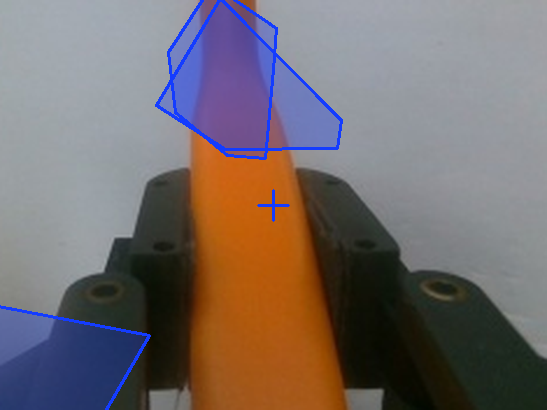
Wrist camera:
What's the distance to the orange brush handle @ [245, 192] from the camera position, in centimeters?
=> 9.8 centimetres.
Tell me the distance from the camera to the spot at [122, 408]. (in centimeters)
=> 5.0 centimetres.
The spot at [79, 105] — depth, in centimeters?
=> 23.8 centimetres.
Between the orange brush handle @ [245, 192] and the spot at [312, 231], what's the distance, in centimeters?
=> 1.5 centimetres.
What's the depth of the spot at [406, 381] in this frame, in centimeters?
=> 7.3 centimetres.
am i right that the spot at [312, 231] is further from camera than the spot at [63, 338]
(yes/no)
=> Yes.
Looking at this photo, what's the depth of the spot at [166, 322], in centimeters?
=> 7.8 centimetres.
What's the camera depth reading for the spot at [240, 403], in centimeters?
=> 7.0 centimetres.
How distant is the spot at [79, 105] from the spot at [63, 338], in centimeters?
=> 20.3 centimetres.
